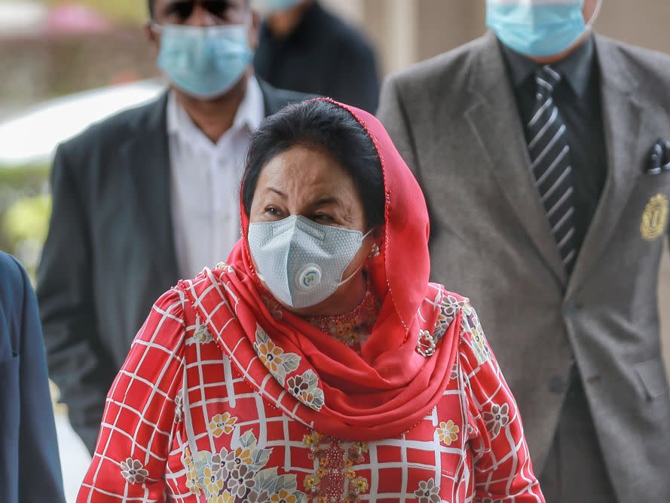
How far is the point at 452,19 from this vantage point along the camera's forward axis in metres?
11.0

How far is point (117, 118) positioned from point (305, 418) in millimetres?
2650

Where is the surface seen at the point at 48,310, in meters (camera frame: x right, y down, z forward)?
(-0.81, 0.17, 6.31)

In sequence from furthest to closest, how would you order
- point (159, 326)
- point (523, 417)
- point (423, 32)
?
point (423, 32) > point (523, 417) > point (159, 326)

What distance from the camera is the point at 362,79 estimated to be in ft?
30.5

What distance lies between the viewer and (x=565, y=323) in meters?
5.71

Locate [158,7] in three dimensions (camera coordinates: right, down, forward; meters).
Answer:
(-0.53, -0.73, 6.66)

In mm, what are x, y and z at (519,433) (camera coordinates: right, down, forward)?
(373, 367, 4502)

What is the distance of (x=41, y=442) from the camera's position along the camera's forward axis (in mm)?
4800

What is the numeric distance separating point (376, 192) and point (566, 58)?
67.0 inches

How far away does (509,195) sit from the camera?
18.5ft

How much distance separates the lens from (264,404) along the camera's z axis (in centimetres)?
415

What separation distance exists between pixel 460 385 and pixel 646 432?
1.57 meters

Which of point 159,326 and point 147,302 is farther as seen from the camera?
point 147,302

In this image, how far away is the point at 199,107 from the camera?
6.69m

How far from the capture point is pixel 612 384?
576 cm

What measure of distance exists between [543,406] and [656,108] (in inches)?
34.1

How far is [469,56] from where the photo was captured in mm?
6026

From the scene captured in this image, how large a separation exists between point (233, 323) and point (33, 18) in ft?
96.1

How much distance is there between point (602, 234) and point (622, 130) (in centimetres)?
31

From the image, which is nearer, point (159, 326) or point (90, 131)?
point (159, 326)

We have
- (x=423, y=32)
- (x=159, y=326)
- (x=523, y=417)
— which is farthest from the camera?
(x=423, y=32)

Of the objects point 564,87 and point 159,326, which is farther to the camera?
point 564,87
